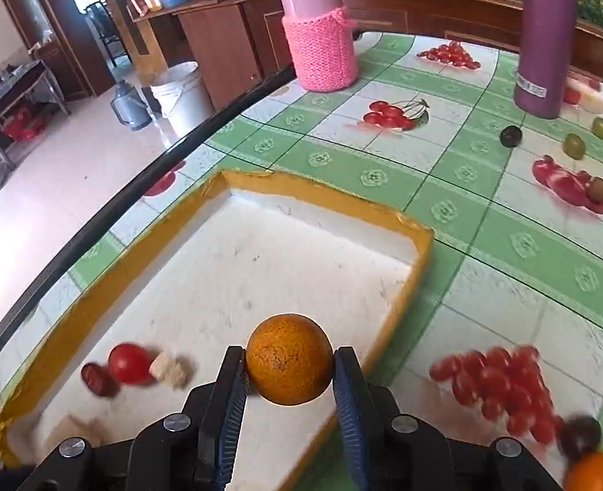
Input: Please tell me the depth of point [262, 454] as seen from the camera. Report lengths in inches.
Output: around 6.6 in
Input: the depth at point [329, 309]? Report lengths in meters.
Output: around 0.220 m
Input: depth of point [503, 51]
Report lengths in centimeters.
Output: around 37.5 cm
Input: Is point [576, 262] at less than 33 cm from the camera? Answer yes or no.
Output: yes
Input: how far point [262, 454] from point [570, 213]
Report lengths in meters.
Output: around 0.292 m
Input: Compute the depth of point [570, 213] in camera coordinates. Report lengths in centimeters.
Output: around 23.0 cm
